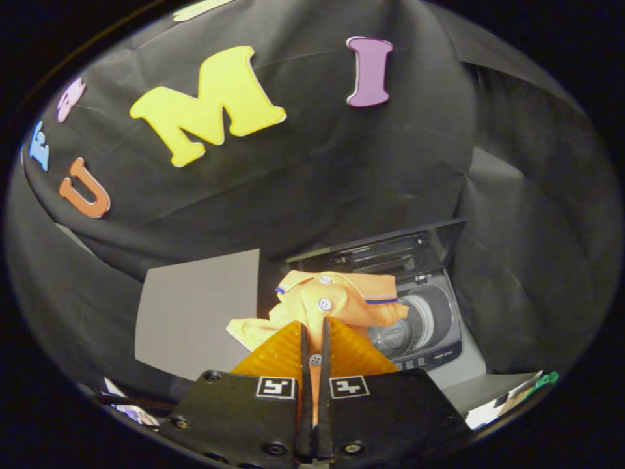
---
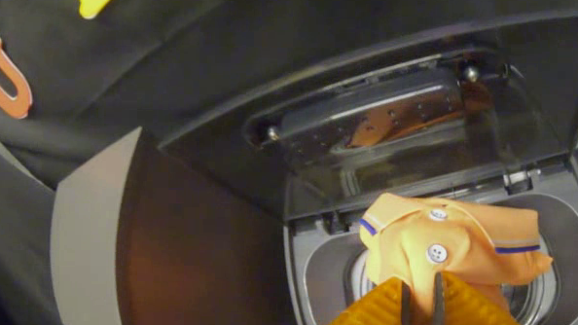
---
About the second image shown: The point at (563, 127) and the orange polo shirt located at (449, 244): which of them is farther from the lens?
The point at (563, 127)

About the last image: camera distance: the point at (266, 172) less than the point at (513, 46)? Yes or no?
No

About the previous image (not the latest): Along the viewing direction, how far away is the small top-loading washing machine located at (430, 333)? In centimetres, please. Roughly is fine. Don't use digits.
Forty-four centimetres

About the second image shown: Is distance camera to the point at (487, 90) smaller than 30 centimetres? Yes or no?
Yes

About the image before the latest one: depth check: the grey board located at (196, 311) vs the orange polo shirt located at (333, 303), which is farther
The grey board

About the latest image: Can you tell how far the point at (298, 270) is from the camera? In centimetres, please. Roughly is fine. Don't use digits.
Thirty-nine centimetres

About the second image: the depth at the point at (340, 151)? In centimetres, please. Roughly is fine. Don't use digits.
Twenty-six centimetres

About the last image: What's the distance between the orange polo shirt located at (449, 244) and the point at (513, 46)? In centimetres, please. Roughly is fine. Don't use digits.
Fourteen centimetres

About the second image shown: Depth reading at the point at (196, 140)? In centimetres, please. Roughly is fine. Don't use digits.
Twenty-six centimetres

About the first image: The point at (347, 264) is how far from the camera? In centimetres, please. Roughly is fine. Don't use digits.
Thirty-nine centimetres

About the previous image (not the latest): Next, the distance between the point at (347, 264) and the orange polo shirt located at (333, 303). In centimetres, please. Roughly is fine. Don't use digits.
Twenty-five centimetres

